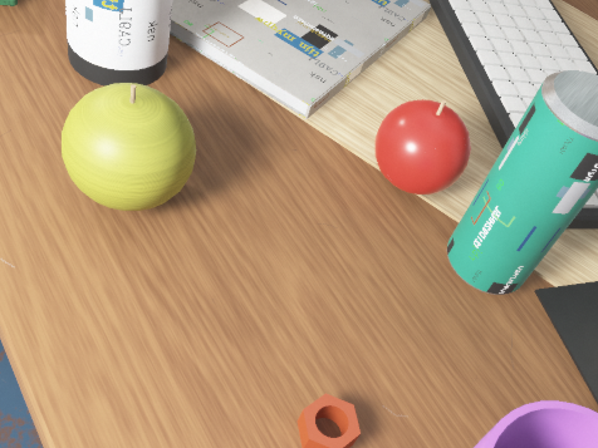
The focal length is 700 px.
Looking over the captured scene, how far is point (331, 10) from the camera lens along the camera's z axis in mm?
559

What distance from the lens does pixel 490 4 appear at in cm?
61.9

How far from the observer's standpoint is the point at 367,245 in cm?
42.4

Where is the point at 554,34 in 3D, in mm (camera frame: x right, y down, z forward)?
(228, -169, 611)

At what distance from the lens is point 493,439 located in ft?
0.772

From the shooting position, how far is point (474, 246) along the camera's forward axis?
39.6 cm

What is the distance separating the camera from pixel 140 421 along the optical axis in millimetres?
323

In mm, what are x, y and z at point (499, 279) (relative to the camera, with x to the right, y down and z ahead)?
(117, 32, 400)

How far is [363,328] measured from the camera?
1.256 feet

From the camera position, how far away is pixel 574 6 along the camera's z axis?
69.9 cm
